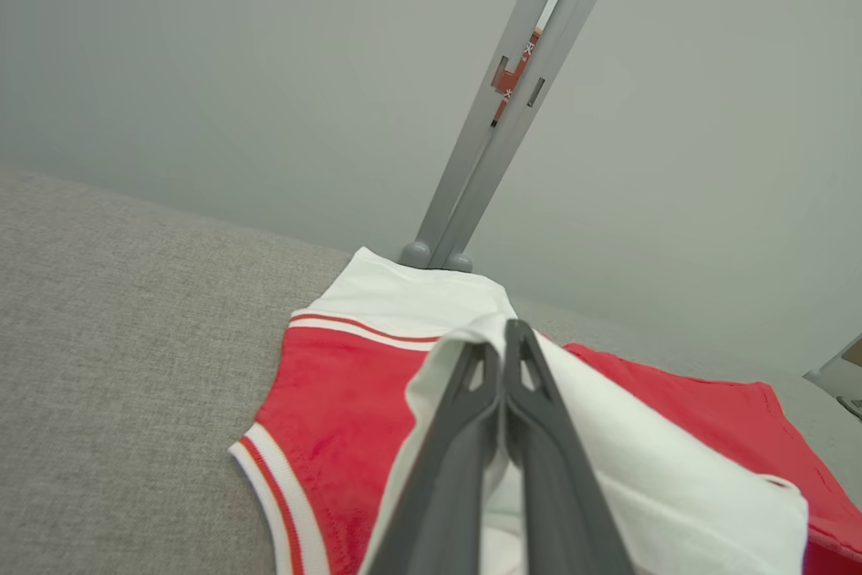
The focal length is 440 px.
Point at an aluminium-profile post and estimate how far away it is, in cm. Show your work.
Pixel: (487, 134)
Edge pixels: (468, 116), (522, 141)
Size in pixels = sqrt((522 - 468)^2 + (141 - 116)^2) = 60 px
Actual size ≈ 7.5 cm
Depth = focal length * actual size / size in pixels = 440 * 7.5 / 60 = 55.0 cm
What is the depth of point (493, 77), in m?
0.514
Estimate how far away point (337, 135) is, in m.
0.517
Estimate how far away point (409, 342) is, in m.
0.248
